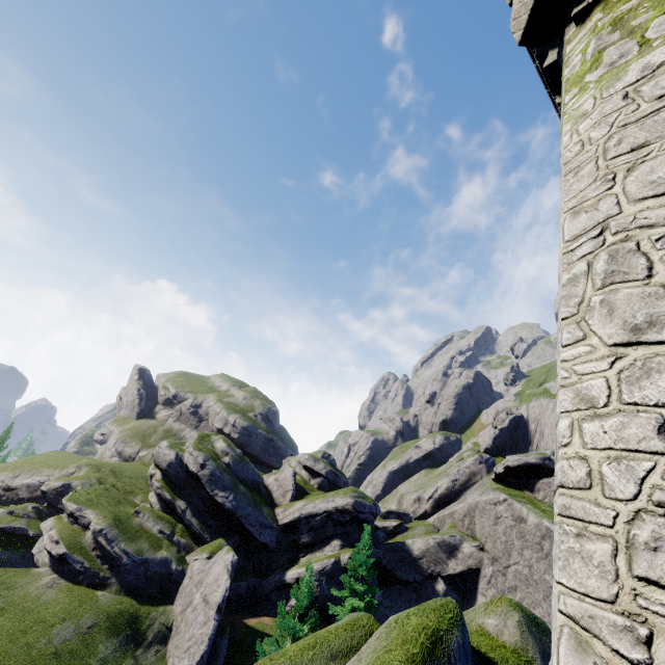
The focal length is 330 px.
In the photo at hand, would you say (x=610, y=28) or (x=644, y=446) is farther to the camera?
(x=610, y=28)

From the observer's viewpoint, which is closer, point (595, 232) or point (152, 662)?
point (595, 232)

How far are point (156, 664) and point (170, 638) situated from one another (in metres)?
2.12

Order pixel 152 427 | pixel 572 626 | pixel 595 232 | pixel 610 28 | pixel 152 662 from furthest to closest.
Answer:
1. pixel 152 427
2. pixel 152 662
3. pixel 610 28
4. pixel 595 232
5. pixel 572 626

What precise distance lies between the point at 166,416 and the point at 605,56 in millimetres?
77475

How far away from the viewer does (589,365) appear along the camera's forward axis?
2689 mm

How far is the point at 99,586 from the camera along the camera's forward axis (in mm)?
29766

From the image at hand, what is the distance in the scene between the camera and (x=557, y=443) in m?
2.86

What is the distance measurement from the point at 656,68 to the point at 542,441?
235ft

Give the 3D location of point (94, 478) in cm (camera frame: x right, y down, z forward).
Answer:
(-3057, 1872, 4262)

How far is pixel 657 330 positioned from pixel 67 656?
37.5 meters

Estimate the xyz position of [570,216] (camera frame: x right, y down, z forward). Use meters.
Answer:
(2.54, -1.23, 3.54)

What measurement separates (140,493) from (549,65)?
172ft

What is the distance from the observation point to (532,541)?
3362 centimetres

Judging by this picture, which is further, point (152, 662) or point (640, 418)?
point (152, 662)

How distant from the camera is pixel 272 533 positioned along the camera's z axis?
1474 inches

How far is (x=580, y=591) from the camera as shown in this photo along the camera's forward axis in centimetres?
215

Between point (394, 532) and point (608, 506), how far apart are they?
4841 cm

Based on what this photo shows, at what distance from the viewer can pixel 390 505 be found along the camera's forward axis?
5588 cm

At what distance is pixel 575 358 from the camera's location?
9.30 feet

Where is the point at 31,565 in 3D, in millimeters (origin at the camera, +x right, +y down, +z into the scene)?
(-27141, 21047, 30000)

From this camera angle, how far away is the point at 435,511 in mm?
51125

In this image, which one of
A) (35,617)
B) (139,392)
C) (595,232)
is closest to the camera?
(595,232)
